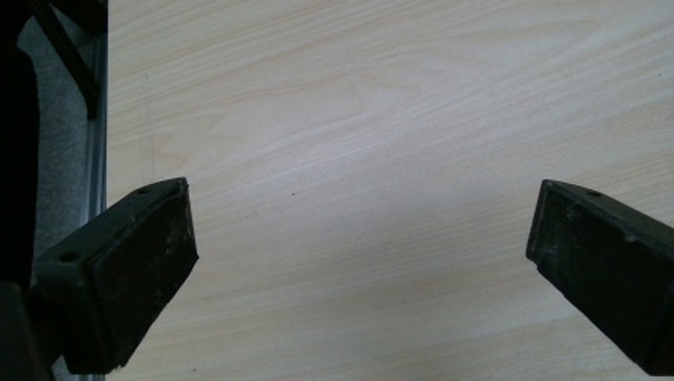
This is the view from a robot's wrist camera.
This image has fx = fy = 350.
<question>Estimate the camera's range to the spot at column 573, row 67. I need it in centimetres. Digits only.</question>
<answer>17.5</answer>
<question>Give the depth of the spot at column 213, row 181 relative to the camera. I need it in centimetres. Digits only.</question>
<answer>20.4</answer>
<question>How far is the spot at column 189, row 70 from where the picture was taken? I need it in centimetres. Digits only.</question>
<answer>23.2</answer>
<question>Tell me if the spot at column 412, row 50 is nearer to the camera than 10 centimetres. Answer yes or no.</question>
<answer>No</answer>
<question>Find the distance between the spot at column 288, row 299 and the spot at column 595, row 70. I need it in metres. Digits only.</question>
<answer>0.193</answer>
